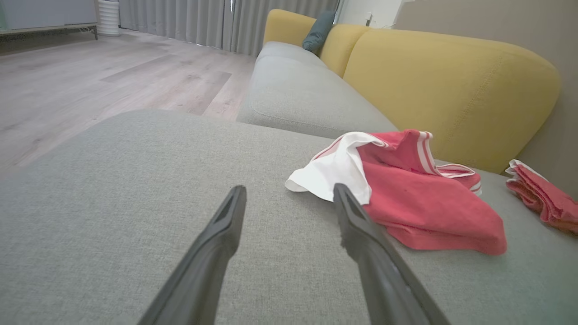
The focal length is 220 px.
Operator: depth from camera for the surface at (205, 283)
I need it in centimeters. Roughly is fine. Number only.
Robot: 6
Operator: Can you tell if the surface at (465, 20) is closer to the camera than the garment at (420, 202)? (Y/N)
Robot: N
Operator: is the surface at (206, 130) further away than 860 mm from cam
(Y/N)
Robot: N
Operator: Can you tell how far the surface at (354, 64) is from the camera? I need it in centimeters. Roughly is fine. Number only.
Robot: 140
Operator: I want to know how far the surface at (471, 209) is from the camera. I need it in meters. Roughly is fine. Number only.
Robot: 0.25
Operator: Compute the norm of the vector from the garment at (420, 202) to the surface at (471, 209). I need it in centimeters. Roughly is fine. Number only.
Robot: 7
